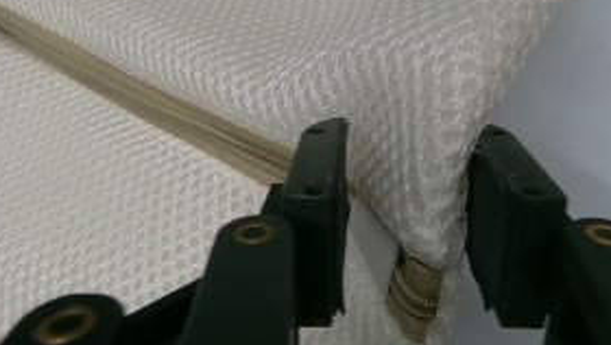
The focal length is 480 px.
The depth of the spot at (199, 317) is 2 in.
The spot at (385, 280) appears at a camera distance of 4 in.
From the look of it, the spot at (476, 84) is 4 in from the camera.
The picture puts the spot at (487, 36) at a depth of 4 in.
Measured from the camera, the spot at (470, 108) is 4 in away.
